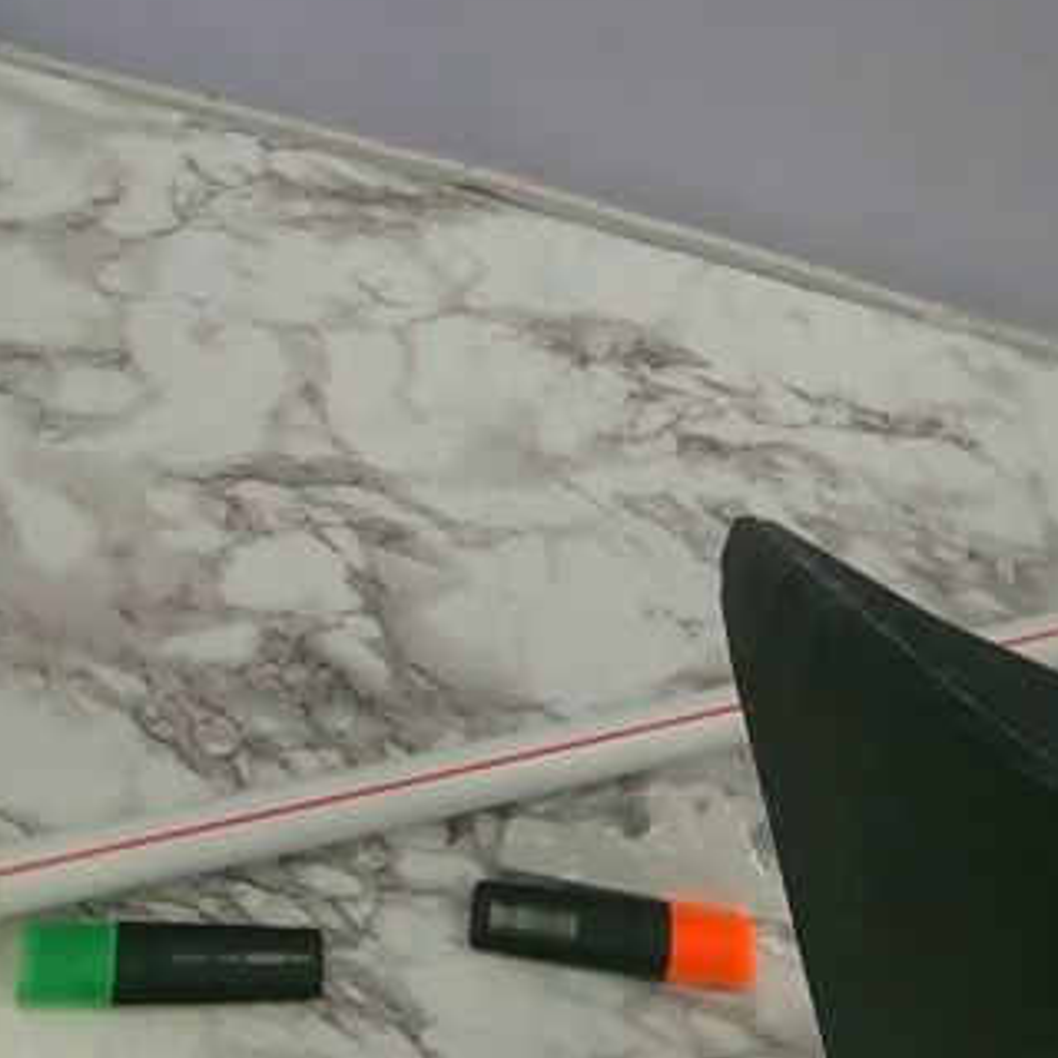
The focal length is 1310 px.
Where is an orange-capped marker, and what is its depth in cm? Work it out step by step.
Position in the image: (684, 943)
Opposite edges: (472, 913), (755, 953)
Apparent size = √((755 − 472)² + (953 − 913)²) = 286 px
Real size ≈ 10.6 cm
Depth = focal length × real size ÷ apparent size = 1310 × 10.6 ÷ 286 = 48.6 cm
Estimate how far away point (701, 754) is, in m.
0.515
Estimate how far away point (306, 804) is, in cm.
47.1
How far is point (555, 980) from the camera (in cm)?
47.6
